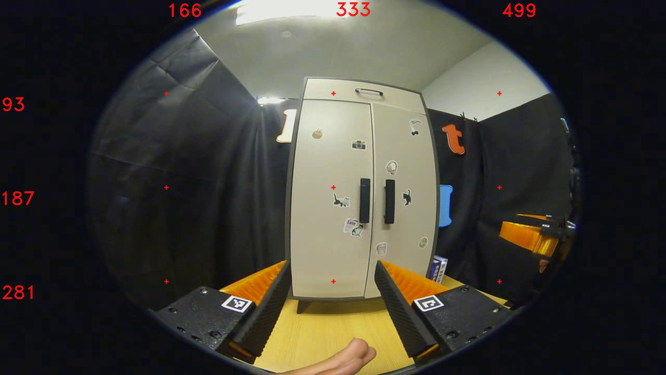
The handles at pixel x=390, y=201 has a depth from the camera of 45.6 cm.
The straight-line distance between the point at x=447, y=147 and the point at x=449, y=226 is 58.6 cm.
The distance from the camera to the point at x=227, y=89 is 58.0 cm.
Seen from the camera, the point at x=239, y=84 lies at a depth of 66.5 cm.
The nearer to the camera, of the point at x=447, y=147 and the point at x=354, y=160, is the point at x=354, y=160.
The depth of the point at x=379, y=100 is 54.4 cm.
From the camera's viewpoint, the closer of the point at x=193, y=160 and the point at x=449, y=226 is the point at x=193, y=160.
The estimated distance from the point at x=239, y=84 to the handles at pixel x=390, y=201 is 103.7 cm.
